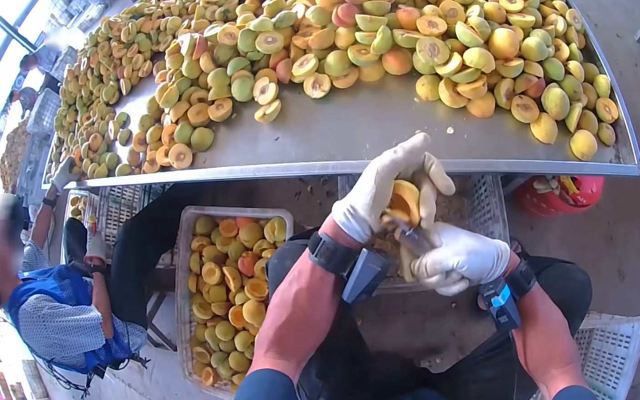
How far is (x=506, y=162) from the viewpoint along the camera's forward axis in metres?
0.355

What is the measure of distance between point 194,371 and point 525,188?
1.084 m

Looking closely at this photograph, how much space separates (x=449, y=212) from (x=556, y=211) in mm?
321

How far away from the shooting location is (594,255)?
58.6cm

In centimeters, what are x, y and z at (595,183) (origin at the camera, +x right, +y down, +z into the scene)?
(63.7, -3.5, 41.0)

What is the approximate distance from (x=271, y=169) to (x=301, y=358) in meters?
0.310

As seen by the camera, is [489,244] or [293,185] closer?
[489,244]

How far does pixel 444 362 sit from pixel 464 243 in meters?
0.640

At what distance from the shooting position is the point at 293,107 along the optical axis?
0.569 meters

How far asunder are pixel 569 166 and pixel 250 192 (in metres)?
0.946

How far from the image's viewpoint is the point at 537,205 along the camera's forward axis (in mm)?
597

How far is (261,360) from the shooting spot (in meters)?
0.292

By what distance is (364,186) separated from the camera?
295 mm

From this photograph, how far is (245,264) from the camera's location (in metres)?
0.650

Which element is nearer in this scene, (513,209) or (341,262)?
(341,262)

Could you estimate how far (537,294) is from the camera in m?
0.250

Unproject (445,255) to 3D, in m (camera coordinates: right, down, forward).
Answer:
(0.134, 0.061, 0.275)

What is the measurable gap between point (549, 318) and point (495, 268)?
0.351 feet

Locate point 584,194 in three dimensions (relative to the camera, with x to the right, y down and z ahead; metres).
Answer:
(0.617, -0.010, 0.434)

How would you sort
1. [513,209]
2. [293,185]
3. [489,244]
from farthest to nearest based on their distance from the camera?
[293,185] → [513,209] → [489,244]

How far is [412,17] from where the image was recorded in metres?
0.425

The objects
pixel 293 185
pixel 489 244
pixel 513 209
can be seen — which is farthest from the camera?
pixel 293 185

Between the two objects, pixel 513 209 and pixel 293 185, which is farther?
pixel 293 185
